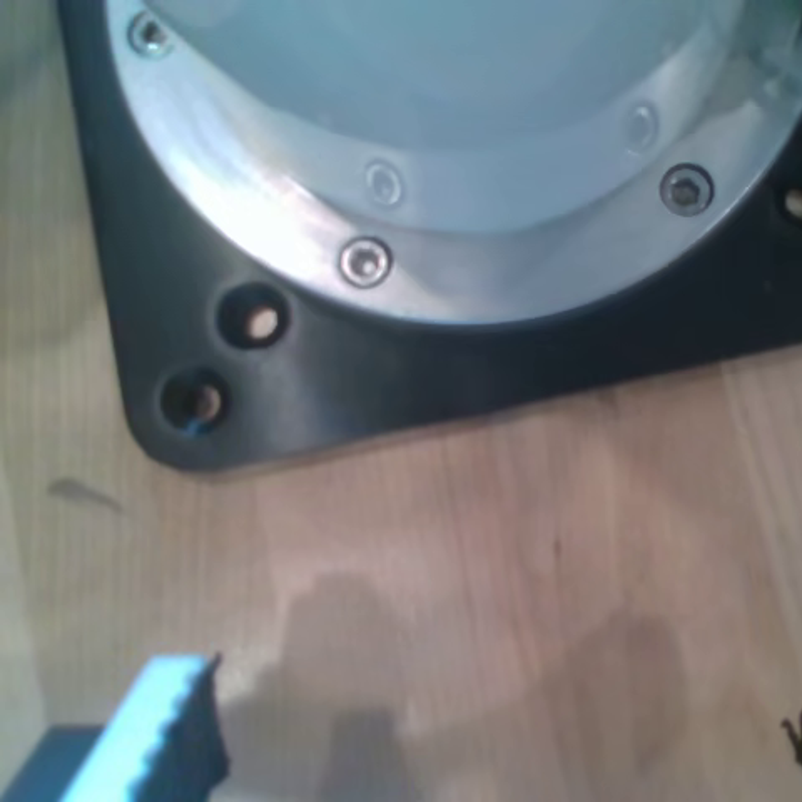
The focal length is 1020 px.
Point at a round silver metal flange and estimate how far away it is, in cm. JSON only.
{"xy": [495, 234], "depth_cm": 13.9}
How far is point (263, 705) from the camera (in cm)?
17.2
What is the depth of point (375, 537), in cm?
17.4
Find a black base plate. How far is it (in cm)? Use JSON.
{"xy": [771, 283], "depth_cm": 16.8}
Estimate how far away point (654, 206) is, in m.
0.147
